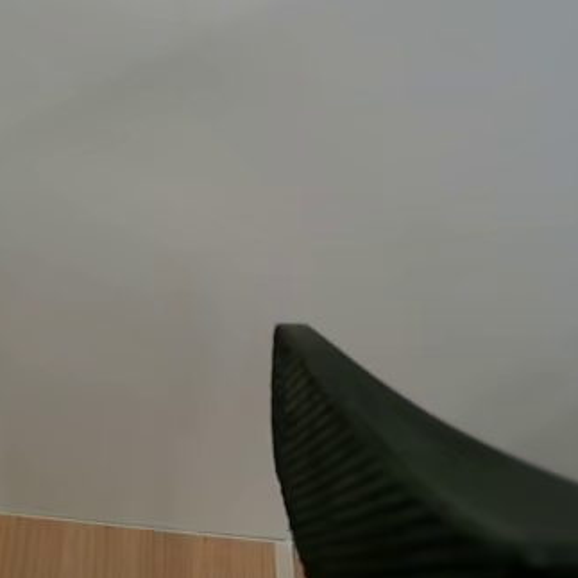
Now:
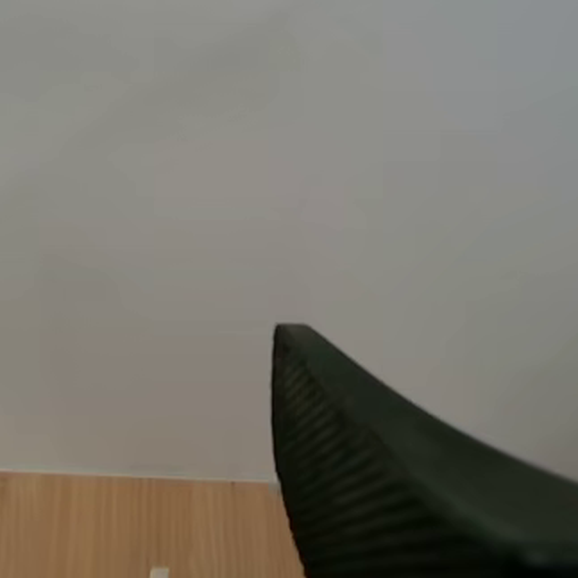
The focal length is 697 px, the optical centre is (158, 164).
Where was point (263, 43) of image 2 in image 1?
[194, 74]
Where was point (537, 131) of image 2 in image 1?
[461, 201]
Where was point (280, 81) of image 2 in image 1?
[206, 117]
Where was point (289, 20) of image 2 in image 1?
[223, 53]
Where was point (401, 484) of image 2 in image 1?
on the gripper
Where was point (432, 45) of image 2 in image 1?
[368, 100]
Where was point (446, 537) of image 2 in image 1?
on the gripper
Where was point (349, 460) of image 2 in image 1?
on the gripper
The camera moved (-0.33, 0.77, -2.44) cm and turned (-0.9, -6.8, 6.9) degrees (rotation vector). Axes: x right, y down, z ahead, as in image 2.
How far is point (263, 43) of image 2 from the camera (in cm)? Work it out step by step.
Same point in image 1: (194, 74)
Lens distortion: small
Corrected for the turn = (194, 74) rotated by (0.9, 6.8, -6.9) degrees = (266, 53)
Disparity in y = 53 - 43 = 10 px
Pixels from centre = 53 - 164 = -111 px
Depth = (focal length × move down - pixels from centre × move ahead) / disparity = (697 × 0.77 - (-111) × (-2.44)) / 10 = (536.69 - 270.84) / 10 = 265.85 / 10 = 26.6 cm
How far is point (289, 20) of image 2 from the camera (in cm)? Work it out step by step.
Same point in image 1: (223, 53)
Lens distortion: small
Corrected for the turn = (223, 53) rotated by (0.9, 6.8, -6.9) degrees = (293, 28)
Disparity in y = 28 - 20 = 8 px, too small to triangulate
Depth by eye ≈ 26.1 cm
